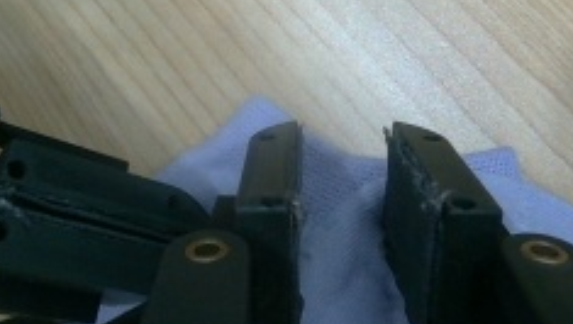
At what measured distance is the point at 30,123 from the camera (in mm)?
129

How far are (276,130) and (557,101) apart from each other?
2.78 inches

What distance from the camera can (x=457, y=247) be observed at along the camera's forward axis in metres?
0.070

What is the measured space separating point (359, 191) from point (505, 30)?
0.061 meters

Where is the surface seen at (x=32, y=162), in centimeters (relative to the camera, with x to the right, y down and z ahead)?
(-3.9, 0.0, 8.1)

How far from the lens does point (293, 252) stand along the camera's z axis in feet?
0.237

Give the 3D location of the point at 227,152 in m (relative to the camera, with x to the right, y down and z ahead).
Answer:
(-0.013, -0.002, 0.120)

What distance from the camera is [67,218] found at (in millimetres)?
83

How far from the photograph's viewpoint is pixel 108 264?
80 mm

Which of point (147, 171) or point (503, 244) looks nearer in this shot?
point (503, 244)

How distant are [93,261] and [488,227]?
5.7 centimetres

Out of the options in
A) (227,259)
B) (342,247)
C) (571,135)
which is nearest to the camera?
(227,259)

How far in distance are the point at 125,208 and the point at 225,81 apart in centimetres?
5.1

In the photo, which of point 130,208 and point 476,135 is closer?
point 130,208

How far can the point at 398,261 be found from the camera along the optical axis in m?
0.088

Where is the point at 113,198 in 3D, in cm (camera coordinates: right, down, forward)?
(-2.8, 0.6, 8.8)

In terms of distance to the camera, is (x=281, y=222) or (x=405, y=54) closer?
(x=281, y=222)

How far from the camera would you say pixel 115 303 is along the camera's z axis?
0.081 metres

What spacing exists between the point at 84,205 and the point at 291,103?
0.056 metres

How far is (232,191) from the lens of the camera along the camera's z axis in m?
0.099

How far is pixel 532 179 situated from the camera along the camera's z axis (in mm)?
116

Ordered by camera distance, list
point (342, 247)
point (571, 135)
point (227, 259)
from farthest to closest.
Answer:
1. point (571, 135)
2. point (342, 247)
3. point (227, 259)

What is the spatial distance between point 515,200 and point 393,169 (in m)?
0.030
